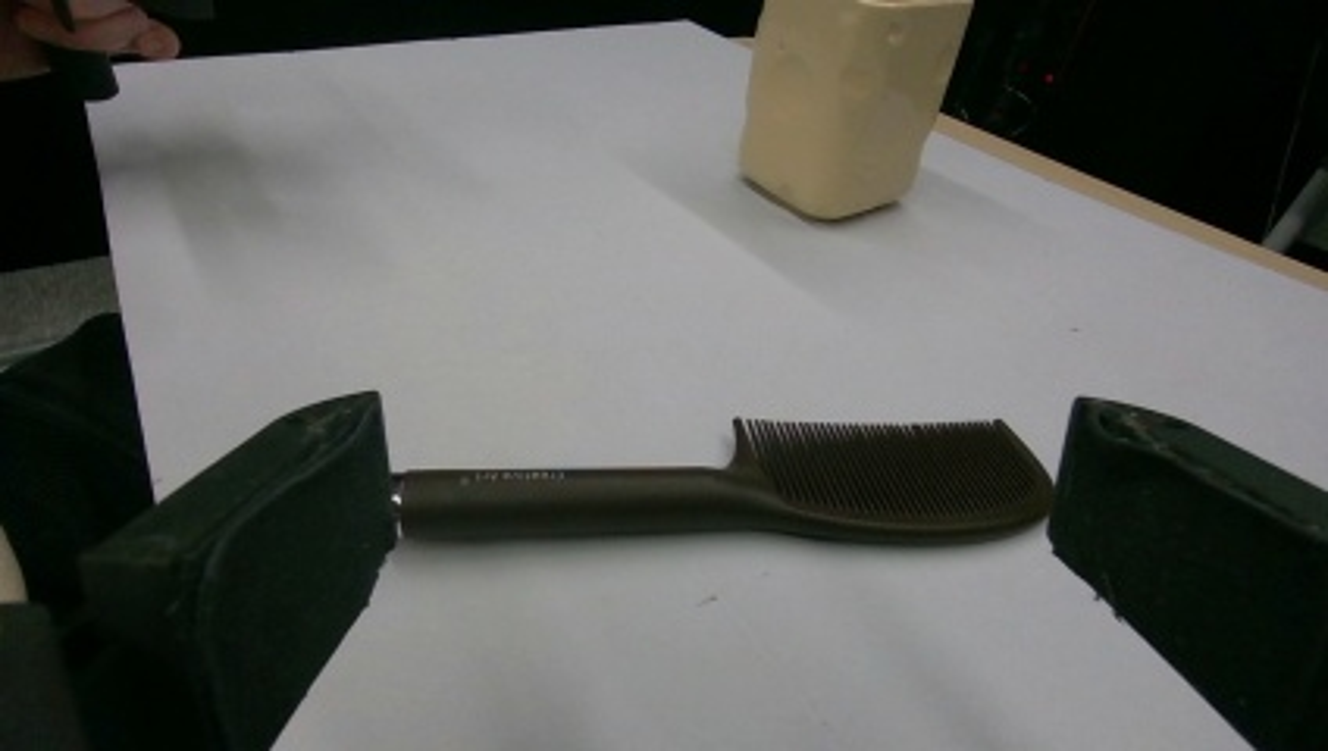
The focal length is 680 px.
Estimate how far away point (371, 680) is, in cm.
16.7
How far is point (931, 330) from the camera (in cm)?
29.9
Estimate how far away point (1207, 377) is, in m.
0.288
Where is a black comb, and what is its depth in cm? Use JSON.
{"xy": [869, 483], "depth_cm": 21.9}
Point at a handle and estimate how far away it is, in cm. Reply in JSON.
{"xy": [461, 505], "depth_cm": 18.6}
